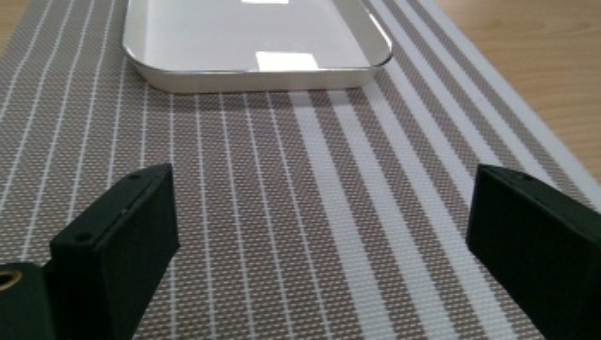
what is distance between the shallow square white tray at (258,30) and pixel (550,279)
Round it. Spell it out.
Twenty-two centimetres
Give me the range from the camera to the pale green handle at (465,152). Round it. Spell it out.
Pale green handle not found
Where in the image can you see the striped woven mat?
(287,215)
